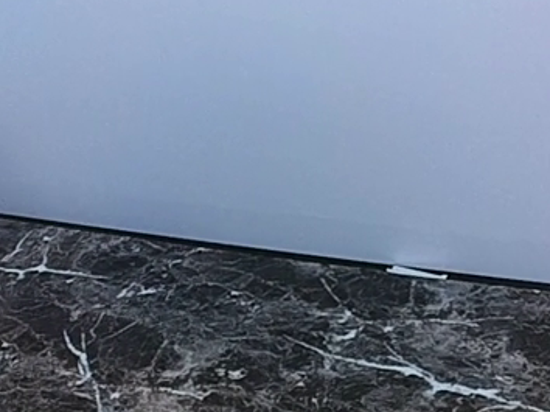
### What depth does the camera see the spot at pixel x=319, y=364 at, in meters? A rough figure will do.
0.44 m

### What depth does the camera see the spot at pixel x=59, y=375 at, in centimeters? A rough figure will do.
46 cm

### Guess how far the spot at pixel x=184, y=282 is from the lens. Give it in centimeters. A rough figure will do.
56 cm

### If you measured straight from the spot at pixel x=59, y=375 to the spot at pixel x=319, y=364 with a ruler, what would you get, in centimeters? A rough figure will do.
24 cm

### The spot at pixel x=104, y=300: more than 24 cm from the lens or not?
yes

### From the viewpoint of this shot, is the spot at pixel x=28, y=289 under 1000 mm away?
yes

